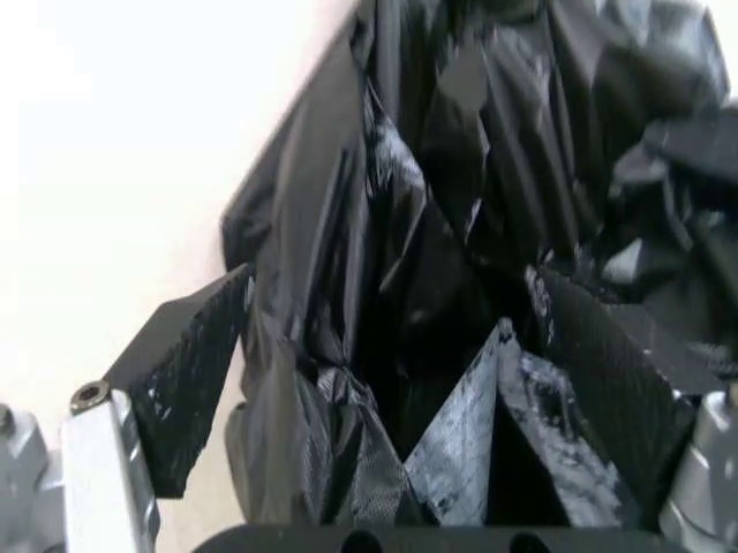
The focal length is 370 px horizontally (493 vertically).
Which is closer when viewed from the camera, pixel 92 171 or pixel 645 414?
pixel 645 414

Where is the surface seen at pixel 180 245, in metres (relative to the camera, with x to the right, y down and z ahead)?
(-0.111, -0.015, 0.225)

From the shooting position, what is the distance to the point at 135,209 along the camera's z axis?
21.3 centimetres

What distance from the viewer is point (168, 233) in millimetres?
222

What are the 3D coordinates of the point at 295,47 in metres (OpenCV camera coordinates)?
(-0.043, -0.108, 0.232)

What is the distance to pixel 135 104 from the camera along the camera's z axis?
20.5cm

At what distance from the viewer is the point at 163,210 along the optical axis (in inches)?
8.59

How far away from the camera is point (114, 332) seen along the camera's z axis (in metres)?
0.219

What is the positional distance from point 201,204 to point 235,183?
2.2 cm

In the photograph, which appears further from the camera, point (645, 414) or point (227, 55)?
point (227, 55)

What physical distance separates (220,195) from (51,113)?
86 millimetres

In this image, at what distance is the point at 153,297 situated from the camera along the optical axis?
0.736 ft

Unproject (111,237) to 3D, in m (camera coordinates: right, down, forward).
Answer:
(-0.143, -0.018, 0.210)

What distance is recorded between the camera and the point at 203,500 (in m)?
0.259

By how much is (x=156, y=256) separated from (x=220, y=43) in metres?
0.101

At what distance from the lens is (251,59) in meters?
0.224

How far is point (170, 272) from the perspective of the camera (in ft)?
0.739

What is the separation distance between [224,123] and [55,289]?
0.376ft

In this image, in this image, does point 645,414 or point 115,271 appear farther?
point 115,271

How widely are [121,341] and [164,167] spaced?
8.2cm

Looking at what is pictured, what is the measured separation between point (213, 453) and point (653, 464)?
25.0cm
